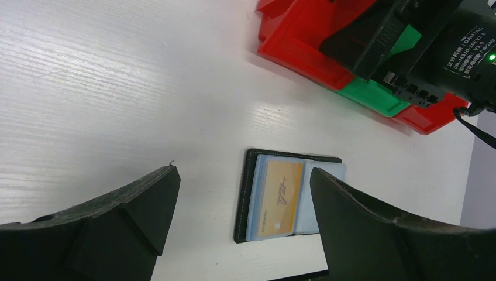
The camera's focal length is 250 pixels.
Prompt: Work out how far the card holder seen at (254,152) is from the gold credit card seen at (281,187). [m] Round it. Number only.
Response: 0.06

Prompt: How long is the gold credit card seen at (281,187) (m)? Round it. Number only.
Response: 0.09

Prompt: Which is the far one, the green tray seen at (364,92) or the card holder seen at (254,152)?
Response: green tray

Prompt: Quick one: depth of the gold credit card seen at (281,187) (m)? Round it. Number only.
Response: 0.29

